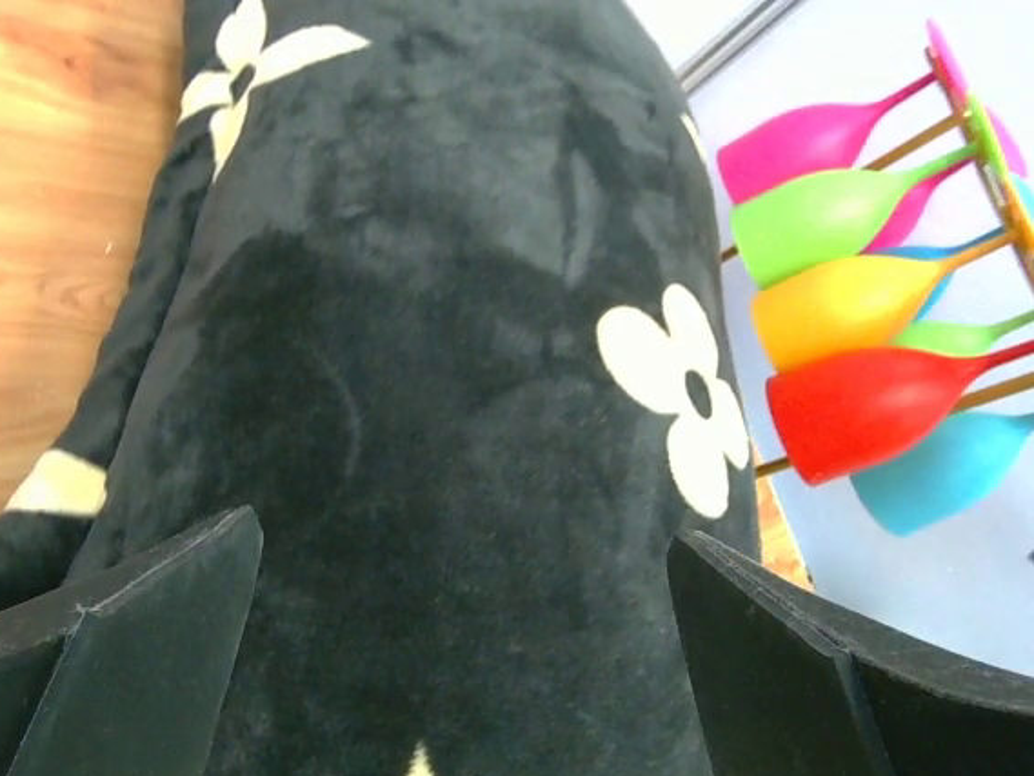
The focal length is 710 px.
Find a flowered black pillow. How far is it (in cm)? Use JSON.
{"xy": [418, 328], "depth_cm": 25.9}
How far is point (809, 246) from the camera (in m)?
0.51
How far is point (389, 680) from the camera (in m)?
0.22
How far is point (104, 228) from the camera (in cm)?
43.7
